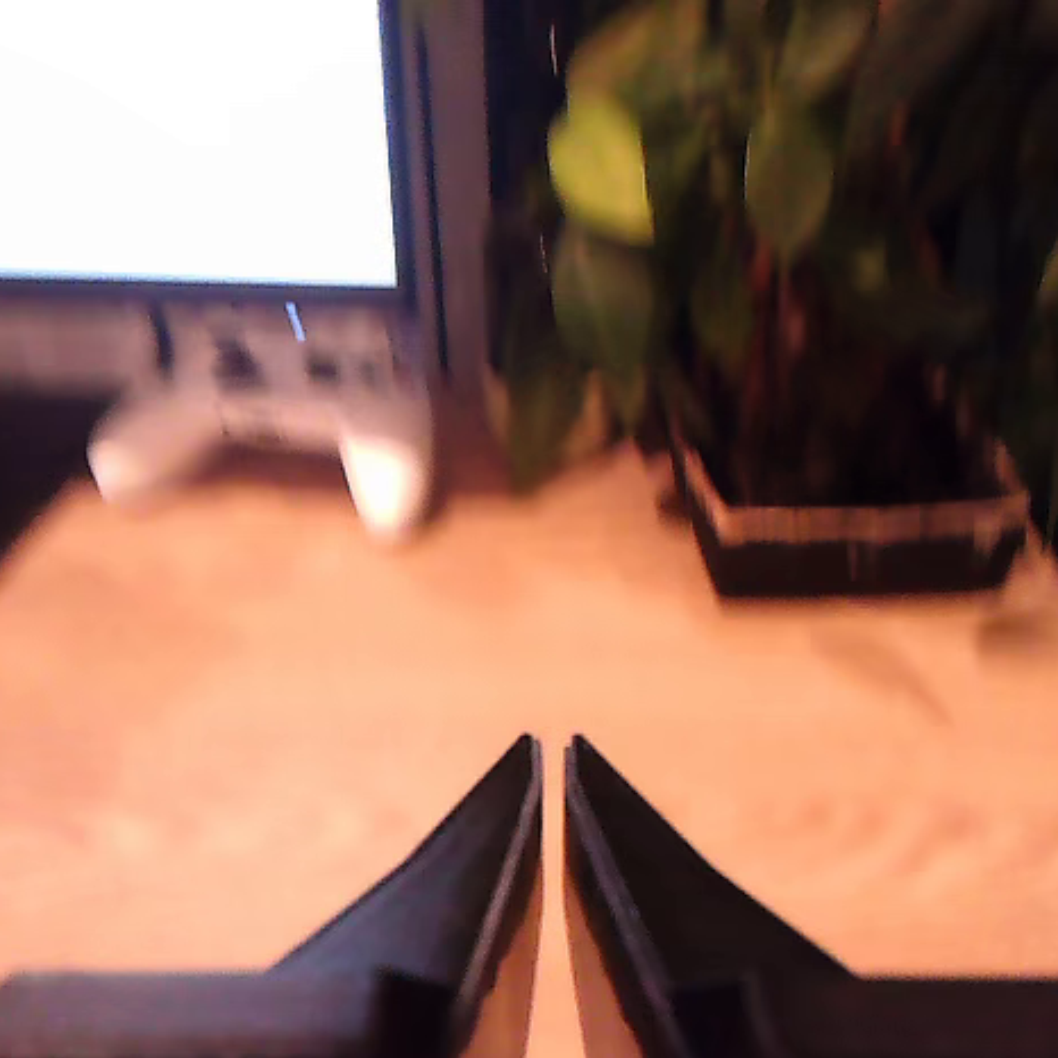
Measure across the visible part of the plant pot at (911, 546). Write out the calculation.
Actual size ≈ 13.0 cm
Edge pixels: (689, 511), (1027, 528)
Size in pixels = √((1027 − 689)² + (528 − 511)²) = 338 px
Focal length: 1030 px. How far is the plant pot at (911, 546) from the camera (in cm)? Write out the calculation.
Depth = focal length × actual size / size in pixels = 1030 × 13.0 / 338 = 39.6 cm
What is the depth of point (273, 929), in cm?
29.7
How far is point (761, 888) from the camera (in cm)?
30.8
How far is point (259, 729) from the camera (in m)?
0.364
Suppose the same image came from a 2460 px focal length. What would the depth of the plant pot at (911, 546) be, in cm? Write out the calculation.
Depth = focal length × actual size / size in pixels = 2460 × 13.0 / 338 = 94.6 cm
